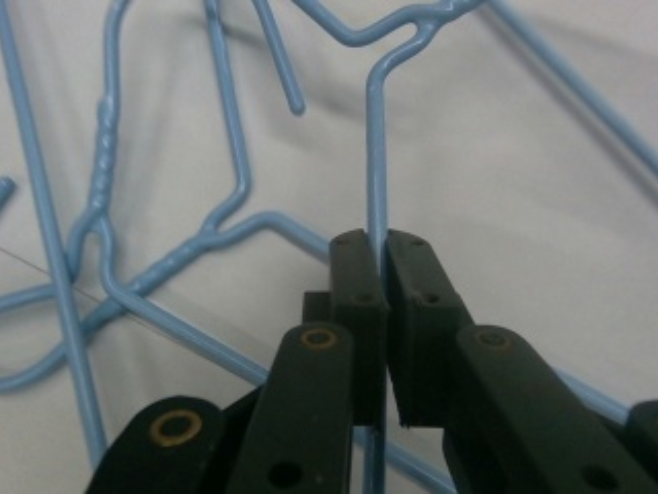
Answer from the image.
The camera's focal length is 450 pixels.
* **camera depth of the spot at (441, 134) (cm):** 14.0
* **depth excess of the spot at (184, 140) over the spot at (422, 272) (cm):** 6.0
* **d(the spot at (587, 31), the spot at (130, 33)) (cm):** 15.2
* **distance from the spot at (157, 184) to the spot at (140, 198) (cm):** 0.7
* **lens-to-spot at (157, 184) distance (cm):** 13.8
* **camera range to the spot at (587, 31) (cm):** 14.6
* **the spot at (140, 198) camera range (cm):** 13.8
